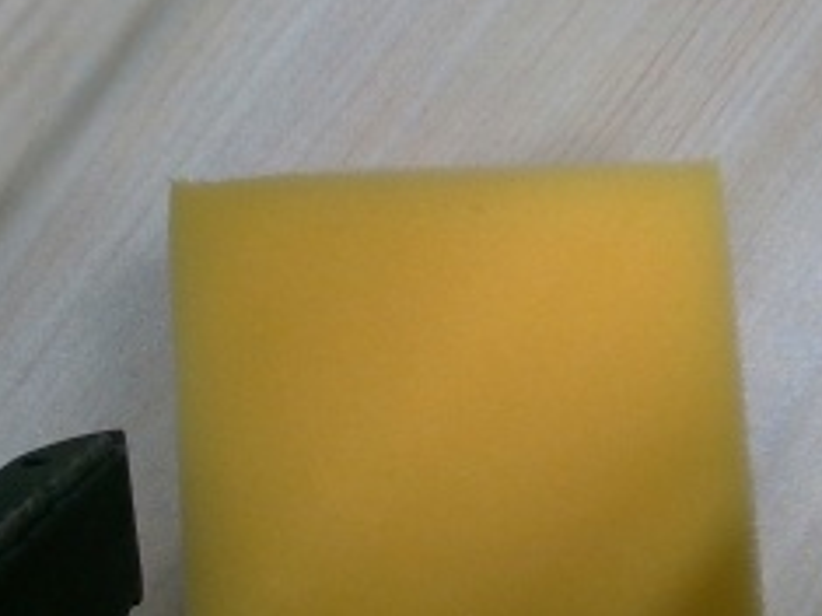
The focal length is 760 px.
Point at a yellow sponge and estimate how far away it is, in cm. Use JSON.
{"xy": [473, 596], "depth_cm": 9.0}
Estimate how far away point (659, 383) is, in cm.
9.3
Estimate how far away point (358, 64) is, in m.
0.12
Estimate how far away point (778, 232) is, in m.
0.13
